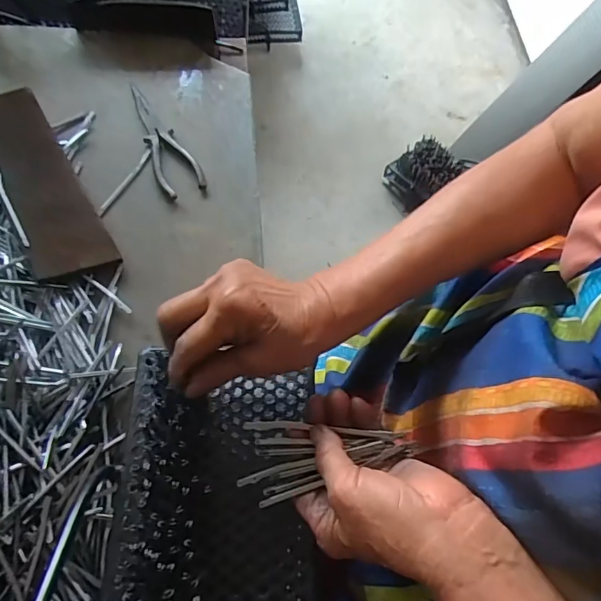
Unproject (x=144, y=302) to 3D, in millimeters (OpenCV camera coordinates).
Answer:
(-163, 3, 501)

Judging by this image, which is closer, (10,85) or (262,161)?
(10,85)

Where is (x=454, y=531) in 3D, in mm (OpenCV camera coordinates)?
(84, 126, 262)

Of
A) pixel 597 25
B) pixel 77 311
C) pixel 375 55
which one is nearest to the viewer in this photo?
pixel 77 311

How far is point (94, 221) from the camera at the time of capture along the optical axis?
1.737 ft

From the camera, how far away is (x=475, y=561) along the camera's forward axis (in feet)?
0.833

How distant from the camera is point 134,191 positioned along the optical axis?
54.9 centimetres

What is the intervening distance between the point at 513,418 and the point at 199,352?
0.636 ft

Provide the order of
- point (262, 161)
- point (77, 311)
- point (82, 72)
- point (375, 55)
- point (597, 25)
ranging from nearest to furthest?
point (77, 311)
point (82, 72)
point (597, 25)
point (262, 161)
point (375, 55)

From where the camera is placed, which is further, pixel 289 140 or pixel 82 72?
pixel 289 140

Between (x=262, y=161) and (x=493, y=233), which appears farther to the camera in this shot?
(x=262, y=161)

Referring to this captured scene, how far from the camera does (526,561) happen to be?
0.259m

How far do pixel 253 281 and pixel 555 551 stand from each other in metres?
0.227

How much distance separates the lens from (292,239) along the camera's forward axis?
3.775ft

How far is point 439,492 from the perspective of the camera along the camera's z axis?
0.914 ft

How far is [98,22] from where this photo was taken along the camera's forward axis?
64.1cm

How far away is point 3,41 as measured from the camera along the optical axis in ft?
2.101

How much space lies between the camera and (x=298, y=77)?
4.444ft

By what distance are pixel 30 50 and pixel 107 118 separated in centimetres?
16.4

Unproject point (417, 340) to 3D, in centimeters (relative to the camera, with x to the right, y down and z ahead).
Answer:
(10.5, 3.6, 43.0)

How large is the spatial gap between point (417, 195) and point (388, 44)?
60.2 centimetres

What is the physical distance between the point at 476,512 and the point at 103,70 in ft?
2.160

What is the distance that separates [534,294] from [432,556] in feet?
0.578
